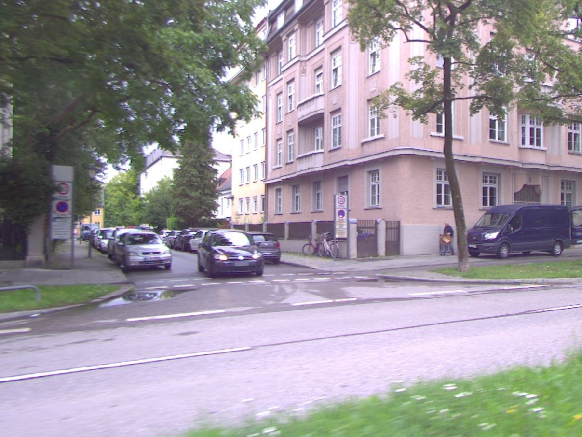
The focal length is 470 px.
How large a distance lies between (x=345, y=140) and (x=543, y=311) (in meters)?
20.2

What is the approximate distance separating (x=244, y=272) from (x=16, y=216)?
759 cm

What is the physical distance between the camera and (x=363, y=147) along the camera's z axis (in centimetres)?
2593

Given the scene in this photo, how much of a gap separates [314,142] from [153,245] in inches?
638

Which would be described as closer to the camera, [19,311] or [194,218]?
[19,311]

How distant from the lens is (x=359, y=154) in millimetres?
25794

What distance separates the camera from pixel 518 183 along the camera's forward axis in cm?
2640

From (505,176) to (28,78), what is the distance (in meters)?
23.2

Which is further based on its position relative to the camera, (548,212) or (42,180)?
(548,212)

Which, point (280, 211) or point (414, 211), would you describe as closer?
point (414, 211)

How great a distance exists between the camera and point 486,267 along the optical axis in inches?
592

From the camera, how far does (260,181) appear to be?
4158cm

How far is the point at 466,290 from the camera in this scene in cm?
1090

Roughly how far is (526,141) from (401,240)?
10.5m

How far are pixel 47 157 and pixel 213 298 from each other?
39.5 feet

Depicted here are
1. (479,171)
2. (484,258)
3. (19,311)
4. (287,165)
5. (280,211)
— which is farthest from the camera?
(280,211)

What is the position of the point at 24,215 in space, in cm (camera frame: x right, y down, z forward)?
(-857, -11, 1669)

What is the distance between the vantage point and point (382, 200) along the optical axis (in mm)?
24433

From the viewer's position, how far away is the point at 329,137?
29106mm

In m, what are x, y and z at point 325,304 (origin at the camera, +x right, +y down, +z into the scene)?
(0.69, 1.62, 9.26)

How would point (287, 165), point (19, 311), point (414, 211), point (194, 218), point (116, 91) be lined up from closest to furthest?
point (19, 311), point (116, 91), point (414, 211), point (287, 165), point (194, 218)

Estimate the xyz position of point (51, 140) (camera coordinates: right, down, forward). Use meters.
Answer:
(-8.76, -2.76, 18.82)

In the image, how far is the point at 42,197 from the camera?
1659 cm
